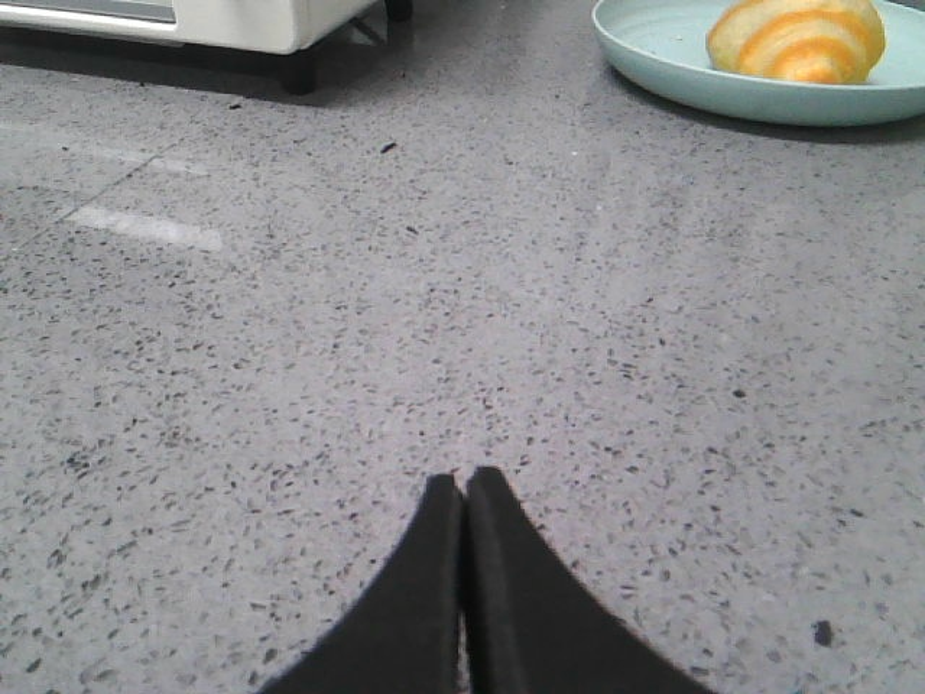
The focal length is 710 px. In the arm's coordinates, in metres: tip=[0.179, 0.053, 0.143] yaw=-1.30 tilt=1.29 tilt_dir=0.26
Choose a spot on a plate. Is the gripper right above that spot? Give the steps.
Plate: pixel (752, 94)
Going straight down, the gripper lands at: (473, 645)
Offset right in the image ≈ 0.133 m
Offset up in the image ≈ 0.242 m
Image right, in the arm's axes = (cos(yaw), sin(yaw)) = (cos(-1.30), sin(-1.30)) = (0.267, -0.964)
Image up, in the arm's axes = (-sin(yaw), cos(yaw)) = (0.964, 0.267)
Move = offset right × image right + offset up × image up = 0.133 × (0.267, -0.964) + 0.242 × (0.964, 0.267) = (0.269, -0.064) m
Target = tip + move = (0.179, 0.053) + (0.269, -0.064) = (0.448, -0.011) m
Length of the move = √(0.269² + (-0.064)²) = 0.277 m
Lined up (within 0.02 m)? 0.277 ≥ 0.02, so no
